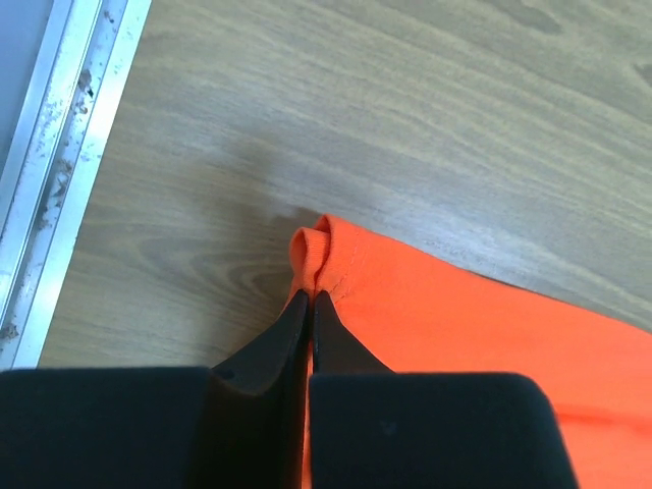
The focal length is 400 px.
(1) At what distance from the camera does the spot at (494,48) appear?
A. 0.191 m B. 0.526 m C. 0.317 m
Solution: A
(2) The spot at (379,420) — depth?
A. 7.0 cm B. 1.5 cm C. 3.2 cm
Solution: C
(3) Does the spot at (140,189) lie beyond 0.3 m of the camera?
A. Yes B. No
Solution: B
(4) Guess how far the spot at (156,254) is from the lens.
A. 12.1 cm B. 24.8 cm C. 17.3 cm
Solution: C
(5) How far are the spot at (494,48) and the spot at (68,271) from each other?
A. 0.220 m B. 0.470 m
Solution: A
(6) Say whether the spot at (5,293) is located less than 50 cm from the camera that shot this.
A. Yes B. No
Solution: A
